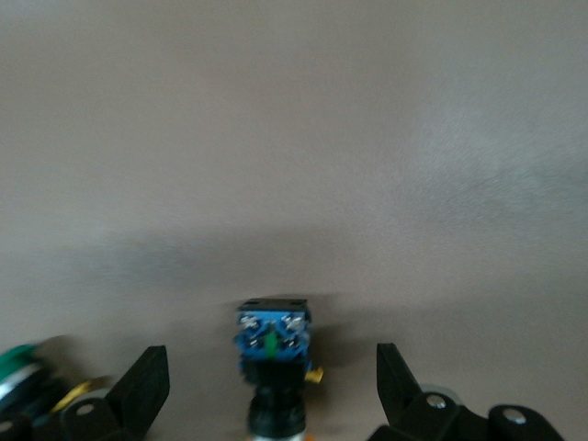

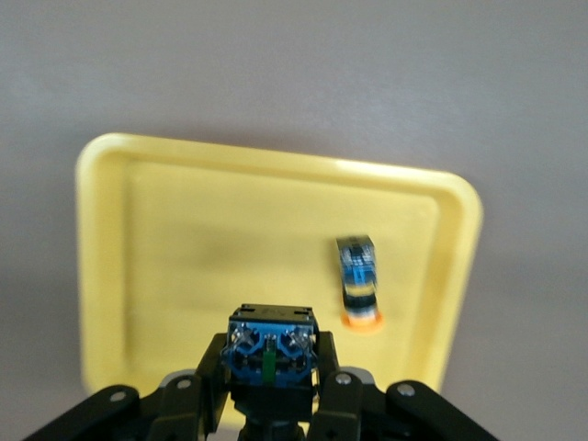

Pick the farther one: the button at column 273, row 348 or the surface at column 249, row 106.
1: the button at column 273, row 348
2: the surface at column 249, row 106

2

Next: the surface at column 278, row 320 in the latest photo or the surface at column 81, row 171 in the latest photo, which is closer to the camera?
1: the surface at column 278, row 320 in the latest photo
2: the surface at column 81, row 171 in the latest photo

1

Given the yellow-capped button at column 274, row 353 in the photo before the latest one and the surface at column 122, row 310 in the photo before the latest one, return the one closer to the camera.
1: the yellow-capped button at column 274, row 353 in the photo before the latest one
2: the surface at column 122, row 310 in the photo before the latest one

1

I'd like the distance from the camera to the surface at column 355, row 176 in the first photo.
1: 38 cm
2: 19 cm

2

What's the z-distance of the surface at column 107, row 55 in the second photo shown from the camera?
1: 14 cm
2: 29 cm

2

